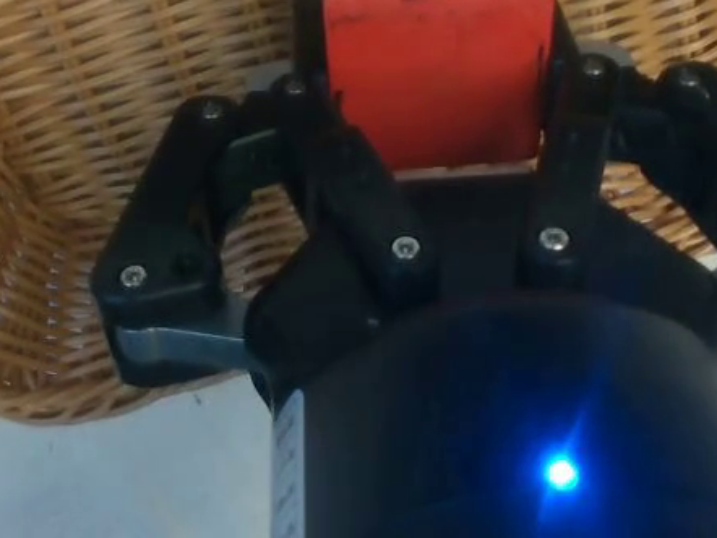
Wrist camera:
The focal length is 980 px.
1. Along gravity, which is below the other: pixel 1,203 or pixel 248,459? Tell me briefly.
It's pixel 248,459.
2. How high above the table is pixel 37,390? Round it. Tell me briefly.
Its height is 6 cm.
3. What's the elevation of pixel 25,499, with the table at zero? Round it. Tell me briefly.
Its height is 0 cm.
